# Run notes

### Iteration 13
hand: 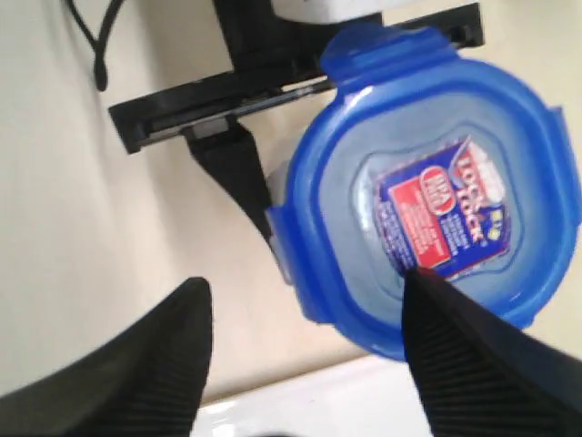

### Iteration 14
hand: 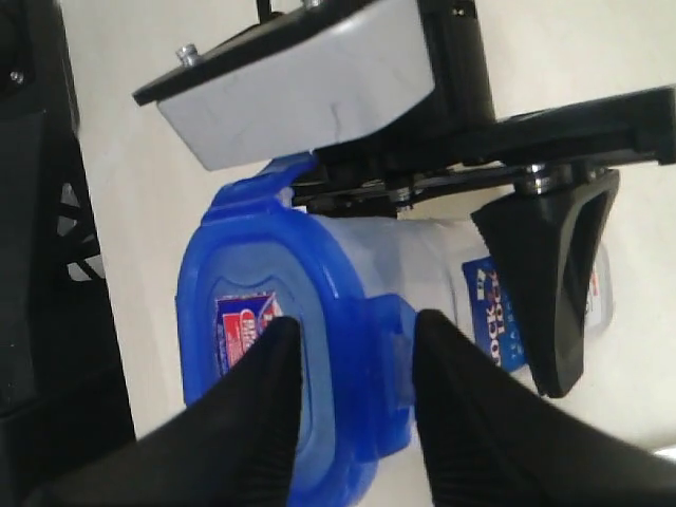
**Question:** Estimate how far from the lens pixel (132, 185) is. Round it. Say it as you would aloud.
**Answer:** thirty-five centimetres

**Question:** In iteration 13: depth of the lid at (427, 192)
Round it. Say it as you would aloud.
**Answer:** thirteen centimetres

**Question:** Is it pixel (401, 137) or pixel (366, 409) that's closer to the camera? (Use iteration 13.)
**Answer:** pixel (401, 137)

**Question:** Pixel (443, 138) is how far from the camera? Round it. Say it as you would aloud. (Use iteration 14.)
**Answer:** thirteen centimetres

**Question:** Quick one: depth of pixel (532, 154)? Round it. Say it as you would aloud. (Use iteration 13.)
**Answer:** fourteen centimetres

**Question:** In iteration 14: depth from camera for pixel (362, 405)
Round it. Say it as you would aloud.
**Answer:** eleven centimetres

